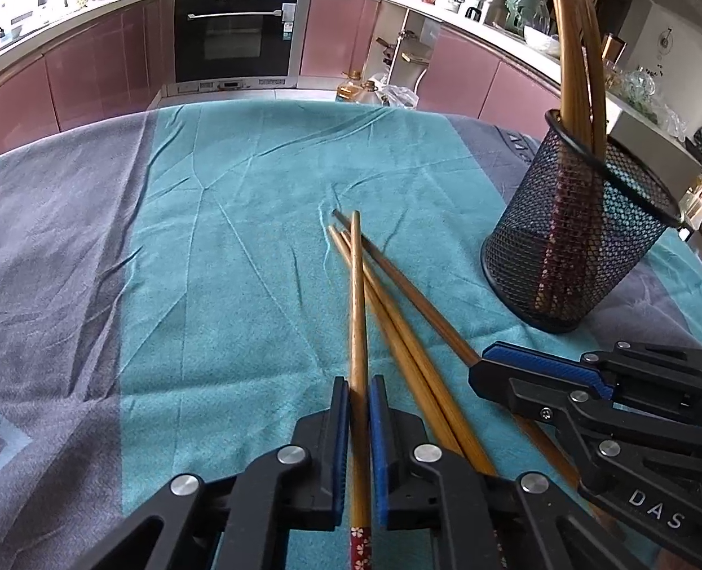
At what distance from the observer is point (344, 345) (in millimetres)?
147

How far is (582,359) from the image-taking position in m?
0.120

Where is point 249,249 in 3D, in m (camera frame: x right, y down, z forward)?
(-0.051, -0.018, 0.171)

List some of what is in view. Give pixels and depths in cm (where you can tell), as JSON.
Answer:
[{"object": "wooden chopstick", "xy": [356, 295], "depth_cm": 15.0}, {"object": "black mesh cup", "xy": [579, 239]}, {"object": "built-in oven", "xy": [232, 36], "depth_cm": 166.3}]

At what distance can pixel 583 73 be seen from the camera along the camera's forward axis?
0.131m

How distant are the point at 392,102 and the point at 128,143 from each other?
1.510m

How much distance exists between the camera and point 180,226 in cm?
17.2

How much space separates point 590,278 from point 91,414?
236 millimetres

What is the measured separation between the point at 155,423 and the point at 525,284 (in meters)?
0.185

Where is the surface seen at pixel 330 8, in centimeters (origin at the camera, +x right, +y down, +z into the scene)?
(-13.6, -173.0, 165.1)

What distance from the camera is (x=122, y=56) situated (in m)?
1.053

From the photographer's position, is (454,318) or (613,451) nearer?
(613,451)

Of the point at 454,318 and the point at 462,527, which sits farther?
the point at 454,318

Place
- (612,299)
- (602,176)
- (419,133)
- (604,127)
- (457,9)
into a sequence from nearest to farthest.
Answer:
(602,176), (604,127), (612,299), (419,133), (457,9)

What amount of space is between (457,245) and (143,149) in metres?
0.225

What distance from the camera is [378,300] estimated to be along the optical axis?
0.533 ft

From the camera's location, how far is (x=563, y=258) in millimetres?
148

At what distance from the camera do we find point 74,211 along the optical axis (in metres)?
0.163
